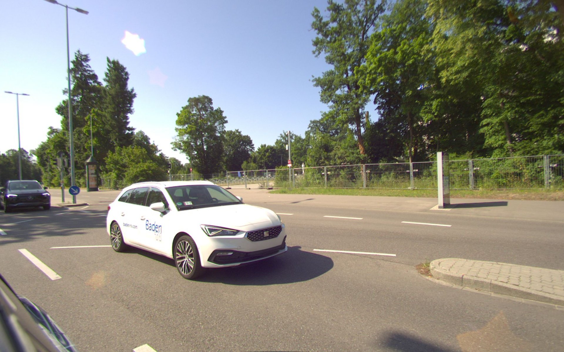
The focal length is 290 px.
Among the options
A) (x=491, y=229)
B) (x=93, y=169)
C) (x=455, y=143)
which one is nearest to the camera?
(x=491, y=229)

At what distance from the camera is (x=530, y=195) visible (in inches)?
575

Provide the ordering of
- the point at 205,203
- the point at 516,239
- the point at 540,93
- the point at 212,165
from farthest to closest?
1. the point at 212,165
2. the point at 540,93
3. the point at 516,239
4. the point at 205,203

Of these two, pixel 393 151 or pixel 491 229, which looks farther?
pixel 393 151

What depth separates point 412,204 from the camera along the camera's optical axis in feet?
46.4

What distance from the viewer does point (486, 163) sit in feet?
63.1

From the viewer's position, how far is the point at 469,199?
14.8 m

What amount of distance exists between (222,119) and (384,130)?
54223 millimetres

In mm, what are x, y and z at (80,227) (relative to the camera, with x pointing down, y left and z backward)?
(1661, 6373, -9500)

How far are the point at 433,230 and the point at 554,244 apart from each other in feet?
8.12

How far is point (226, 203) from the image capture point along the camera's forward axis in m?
6.15

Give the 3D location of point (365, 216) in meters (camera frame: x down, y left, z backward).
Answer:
(1.51, -3.24, -10.83)

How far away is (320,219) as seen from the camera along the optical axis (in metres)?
10.4

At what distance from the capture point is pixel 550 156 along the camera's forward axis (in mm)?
15844

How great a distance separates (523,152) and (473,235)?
1452 cm

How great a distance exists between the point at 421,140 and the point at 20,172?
4617cm

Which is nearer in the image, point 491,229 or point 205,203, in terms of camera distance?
point 205,203

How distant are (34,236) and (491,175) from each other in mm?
22462

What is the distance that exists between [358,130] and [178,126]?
59766 mm

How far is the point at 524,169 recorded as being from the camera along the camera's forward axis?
698 inches

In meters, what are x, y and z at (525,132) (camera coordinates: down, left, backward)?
(-2.64, -15.67, -18.53)

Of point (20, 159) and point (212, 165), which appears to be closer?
point (20, 159)

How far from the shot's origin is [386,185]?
880 inches
